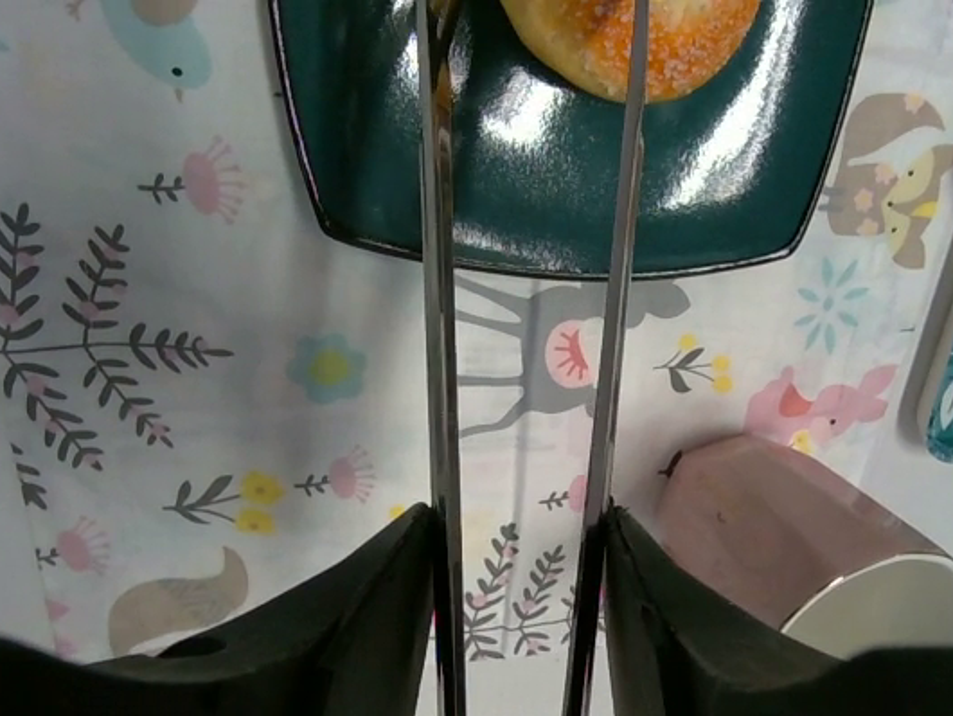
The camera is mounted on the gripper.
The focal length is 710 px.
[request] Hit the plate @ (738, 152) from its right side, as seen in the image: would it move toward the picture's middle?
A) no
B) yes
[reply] B) yes
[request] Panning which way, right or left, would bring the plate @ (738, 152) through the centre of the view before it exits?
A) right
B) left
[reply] A) right
